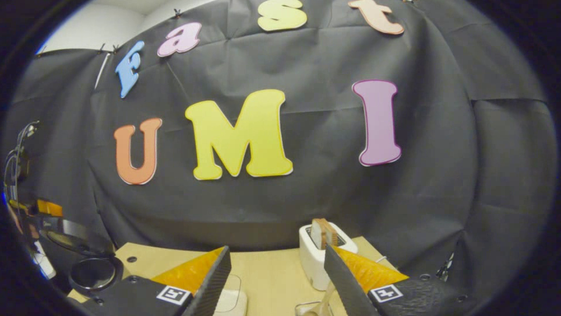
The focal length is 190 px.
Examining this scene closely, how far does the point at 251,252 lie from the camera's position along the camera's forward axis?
0.654 metres

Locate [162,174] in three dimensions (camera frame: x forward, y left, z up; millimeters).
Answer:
(621, 443, -58)

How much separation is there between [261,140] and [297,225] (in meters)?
0.343

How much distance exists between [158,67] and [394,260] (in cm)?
133.0

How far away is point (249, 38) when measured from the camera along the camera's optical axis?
584mm

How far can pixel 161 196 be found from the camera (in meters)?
0.622

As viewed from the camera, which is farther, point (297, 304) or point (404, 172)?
point (404, 172)

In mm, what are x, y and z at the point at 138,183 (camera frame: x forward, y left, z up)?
(629, 589, -99)

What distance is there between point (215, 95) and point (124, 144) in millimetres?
487

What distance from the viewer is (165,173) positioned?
62.0cm

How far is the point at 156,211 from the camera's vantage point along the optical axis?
2.052ft

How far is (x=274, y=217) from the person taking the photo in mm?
605

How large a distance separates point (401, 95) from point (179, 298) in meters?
0.717

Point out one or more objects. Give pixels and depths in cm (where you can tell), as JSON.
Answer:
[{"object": "rice cooker", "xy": [90, 270]}, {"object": "pale lidded container", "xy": [230, 305], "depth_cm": 30.9}, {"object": "toaster", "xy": [320, 253]}]

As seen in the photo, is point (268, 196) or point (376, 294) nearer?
point (376, 294)

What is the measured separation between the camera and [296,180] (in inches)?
22.87

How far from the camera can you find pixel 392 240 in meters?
0.578

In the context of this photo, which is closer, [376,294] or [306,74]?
[376,294]
